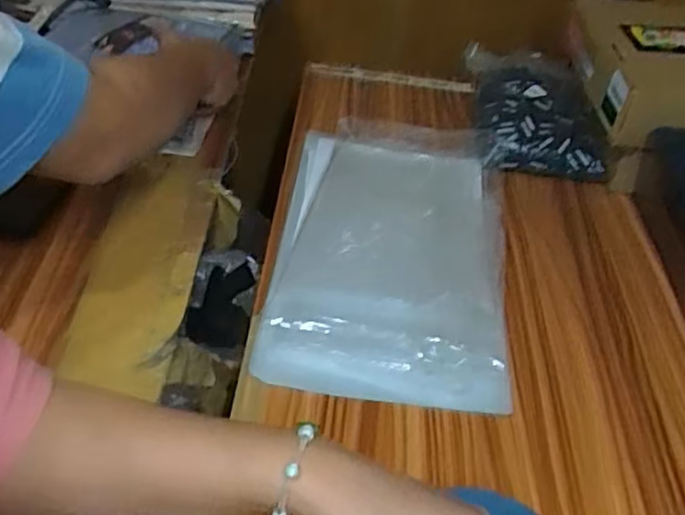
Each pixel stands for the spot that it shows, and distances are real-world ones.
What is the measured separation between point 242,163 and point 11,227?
0.48 metres

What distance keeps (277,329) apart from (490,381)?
19.7 cm

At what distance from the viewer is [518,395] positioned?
606mm

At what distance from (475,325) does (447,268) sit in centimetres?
6.9

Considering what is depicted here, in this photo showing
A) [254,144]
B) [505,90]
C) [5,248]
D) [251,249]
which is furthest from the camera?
[254,144]

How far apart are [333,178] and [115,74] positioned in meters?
0.32

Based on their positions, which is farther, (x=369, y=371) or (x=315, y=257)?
(x=315, y=257)

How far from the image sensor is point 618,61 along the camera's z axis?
795 millimetres

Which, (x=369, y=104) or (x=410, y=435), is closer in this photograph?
(x=410, y=435)

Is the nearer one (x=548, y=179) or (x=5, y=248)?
(x=5, y=248)

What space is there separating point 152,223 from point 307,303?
227 millimetres

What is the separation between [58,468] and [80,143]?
27.3 cm

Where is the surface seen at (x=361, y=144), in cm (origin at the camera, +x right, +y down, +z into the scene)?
(2.4, -14.2, 84.9)

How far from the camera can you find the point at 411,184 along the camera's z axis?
79.8 centimetres

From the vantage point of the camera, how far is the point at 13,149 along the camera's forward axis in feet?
1.50

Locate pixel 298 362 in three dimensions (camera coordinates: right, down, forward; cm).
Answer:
(-4.0, 9.5, 60.9)

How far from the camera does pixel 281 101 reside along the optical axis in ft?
3.58

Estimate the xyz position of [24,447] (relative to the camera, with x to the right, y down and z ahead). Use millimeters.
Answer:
(-152, 91, 322)

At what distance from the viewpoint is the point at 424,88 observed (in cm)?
100.7

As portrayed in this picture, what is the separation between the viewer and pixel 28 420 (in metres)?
0.33

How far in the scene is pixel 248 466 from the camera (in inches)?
12.68

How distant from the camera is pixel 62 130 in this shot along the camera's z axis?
0.48 metres

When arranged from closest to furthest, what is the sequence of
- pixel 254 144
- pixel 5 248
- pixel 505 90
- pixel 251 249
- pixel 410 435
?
1. pixel 410 435
2. pixel 5 248
3. pixel 251 249
4. pixel 505 90
5. pixel 254 144
